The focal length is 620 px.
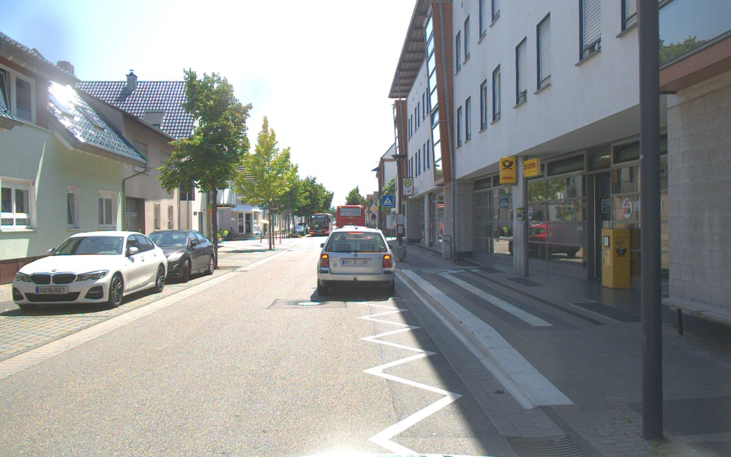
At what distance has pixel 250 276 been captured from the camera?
19.6m

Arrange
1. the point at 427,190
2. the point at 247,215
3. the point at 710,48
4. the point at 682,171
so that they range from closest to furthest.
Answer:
the point at 710,48, the point at 682,171, the point at 427,190, the point at 247,215

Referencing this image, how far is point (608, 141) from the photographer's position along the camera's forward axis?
1355cm

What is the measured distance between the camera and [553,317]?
9.17 m

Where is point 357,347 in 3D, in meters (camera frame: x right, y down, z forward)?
(-0.10, 1.43, 7.86)

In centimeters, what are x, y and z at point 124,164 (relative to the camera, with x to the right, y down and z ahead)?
(-958, -243, 2476)

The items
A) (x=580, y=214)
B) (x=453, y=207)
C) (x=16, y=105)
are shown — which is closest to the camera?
(x=580, y=214)

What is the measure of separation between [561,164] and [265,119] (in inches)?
1088

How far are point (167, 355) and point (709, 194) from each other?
6.81 m

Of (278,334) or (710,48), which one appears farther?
(278,334)

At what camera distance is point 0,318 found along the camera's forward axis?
11.1m

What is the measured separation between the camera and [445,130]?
25.2m

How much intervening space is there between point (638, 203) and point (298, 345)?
8.30 m

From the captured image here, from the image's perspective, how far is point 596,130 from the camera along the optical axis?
38.9 feet

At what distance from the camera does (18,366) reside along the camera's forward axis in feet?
23.6

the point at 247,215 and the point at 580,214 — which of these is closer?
the point at 580,214

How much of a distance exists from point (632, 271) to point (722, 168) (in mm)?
6050

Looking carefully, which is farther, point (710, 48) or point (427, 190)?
point (427, 190)

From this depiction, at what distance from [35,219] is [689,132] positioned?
17835mm

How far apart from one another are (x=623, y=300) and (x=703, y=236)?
3500mm

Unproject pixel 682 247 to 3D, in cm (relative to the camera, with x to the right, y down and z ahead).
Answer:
(418, 24, 812)

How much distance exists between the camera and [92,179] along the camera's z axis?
903 inches

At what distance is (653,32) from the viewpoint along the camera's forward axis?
433 centimetres
